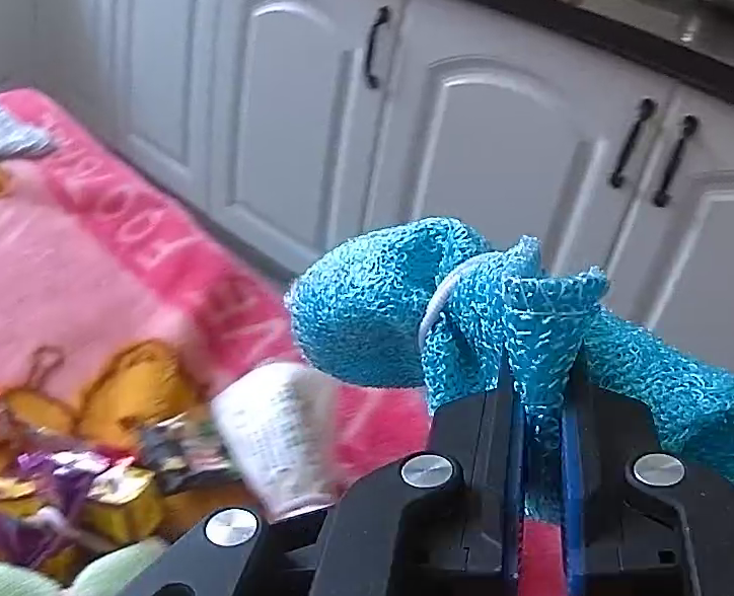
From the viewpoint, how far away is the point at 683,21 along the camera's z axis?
723 mm

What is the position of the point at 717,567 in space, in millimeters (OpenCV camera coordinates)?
(37, 32, 58)

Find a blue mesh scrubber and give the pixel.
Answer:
[434, 309]

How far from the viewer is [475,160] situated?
2.829ft

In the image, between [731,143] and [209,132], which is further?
[209,132]

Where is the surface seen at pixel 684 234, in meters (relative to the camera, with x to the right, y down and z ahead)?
(0.406, -0.076, 0.726)

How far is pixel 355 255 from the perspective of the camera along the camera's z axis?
5.88 inches

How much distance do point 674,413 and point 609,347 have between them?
1.8cm

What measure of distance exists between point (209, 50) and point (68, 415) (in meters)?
0.922

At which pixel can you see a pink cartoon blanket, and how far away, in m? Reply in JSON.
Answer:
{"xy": [59, 269], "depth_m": 0.453}

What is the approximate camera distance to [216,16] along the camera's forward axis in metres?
1.054

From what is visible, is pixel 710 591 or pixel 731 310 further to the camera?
pixel 731 310

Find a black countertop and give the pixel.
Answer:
(637, 5)

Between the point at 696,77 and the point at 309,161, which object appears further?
the point at 309,161

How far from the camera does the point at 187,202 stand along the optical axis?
137.3 centimetres

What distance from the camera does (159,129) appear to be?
4.336 ft

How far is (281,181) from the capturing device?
1138mm

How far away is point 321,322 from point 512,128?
2.374 ft

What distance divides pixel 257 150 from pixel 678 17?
2.531 feet

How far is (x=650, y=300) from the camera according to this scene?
31.61 inches
